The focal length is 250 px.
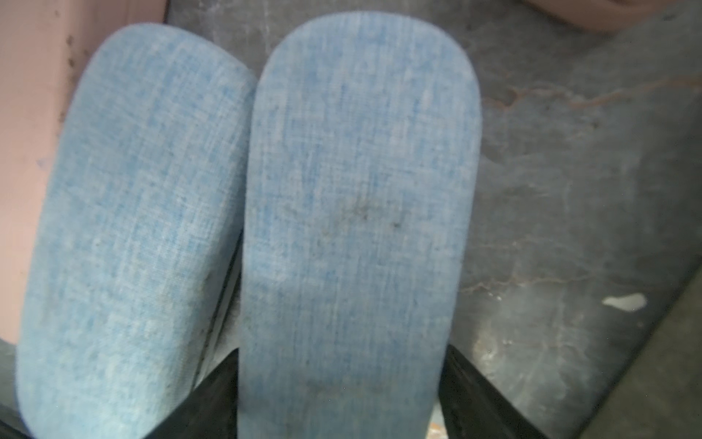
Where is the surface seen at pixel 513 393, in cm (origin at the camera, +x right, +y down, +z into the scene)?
(6.4, 6.2, 9.3)

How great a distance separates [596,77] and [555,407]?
0.349 feet

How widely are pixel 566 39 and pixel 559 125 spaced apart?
0.023m

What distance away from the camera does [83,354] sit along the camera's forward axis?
0.079m

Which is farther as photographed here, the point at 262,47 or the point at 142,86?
the point at 262,47

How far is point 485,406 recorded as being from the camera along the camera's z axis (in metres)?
0.064

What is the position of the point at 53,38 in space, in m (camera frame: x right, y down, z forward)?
(-0.088, -0.051, 0.074)

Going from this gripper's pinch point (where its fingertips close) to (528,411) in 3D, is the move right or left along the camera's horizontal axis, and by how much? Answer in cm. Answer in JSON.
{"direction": "right", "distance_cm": 6.9}

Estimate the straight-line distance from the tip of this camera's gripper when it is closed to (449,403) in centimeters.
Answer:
3.8

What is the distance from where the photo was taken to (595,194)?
3.11 inches

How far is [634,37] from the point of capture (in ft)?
0.235

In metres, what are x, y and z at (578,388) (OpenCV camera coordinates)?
(0.084, 0.057, 0.088)

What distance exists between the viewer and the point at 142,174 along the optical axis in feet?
0.223

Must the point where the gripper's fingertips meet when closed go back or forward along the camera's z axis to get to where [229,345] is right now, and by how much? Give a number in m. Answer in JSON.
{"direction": "forward", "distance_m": 0.019}

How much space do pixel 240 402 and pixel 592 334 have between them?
117 mm

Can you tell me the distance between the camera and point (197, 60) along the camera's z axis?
66 mm

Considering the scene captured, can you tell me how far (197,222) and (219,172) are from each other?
0.58 inches

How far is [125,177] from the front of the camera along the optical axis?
0.226ft

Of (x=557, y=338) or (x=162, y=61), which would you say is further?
(x=557, y=338)

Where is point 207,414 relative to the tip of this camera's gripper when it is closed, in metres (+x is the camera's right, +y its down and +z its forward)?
(-0.037, -0.002, -0.029)

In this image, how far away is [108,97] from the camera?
69mm

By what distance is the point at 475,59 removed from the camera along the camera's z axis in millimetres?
80

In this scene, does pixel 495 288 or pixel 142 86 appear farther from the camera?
pixel 495 288

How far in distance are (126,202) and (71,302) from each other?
38 millimetres
